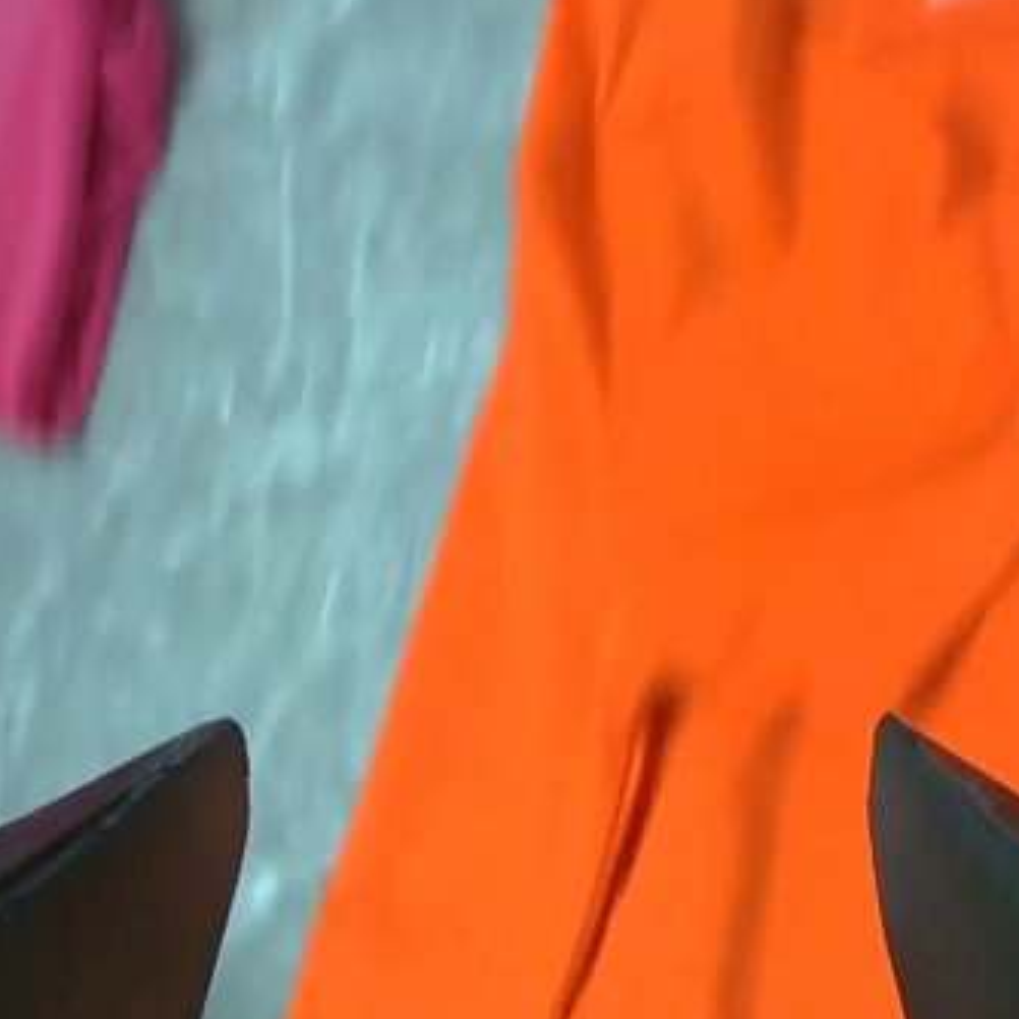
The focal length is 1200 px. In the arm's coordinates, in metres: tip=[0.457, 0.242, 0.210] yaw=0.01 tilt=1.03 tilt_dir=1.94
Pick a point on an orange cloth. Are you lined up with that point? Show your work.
Orange cloth: at (907, 312)
Spot straight below the gripper: (944, 711)
Gap right in the picture ≈ -0.007 m
Gap up in the picture ≈ 0.105 m
Picture right, in the arm's axes = (cos(yaw), sin(yaw)) = (cos(0.01), sin(0.01)) = (1.000, 0.010)
Picture up, in the arm's axes = (-sin(yaw), cos(yaw)) = (-0.010, 1.000)
Move = gap right × picture right + gap up × picture up = -0.007 × (1.000, 0.010) + 0.105 × (-0.010, 1.000) = (-0.008, 0.105) m
New position = tip + move = (0.457, 0.242) + (-0.008, 0.105) = (0.449, 0.347) m
Distance to move = √((-0.008)² + 0.105²) = 0.105 m
Lined up (within 0.02 m)? 0.105 ≥ 0.02, so no
